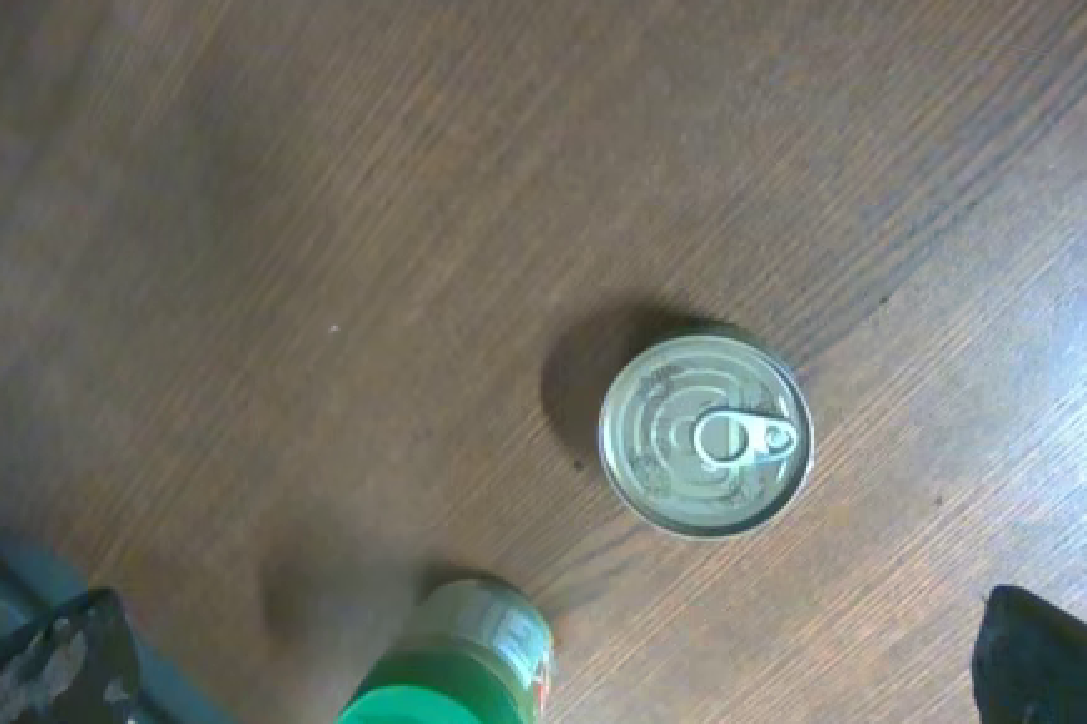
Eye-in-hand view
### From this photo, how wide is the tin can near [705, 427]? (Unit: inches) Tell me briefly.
Roughly 3.0 inches.

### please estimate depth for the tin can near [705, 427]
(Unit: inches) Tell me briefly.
Depth: 11.5 inches.

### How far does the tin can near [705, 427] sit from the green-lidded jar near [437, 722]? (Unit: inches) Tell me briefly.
Close to 5.4 inches.

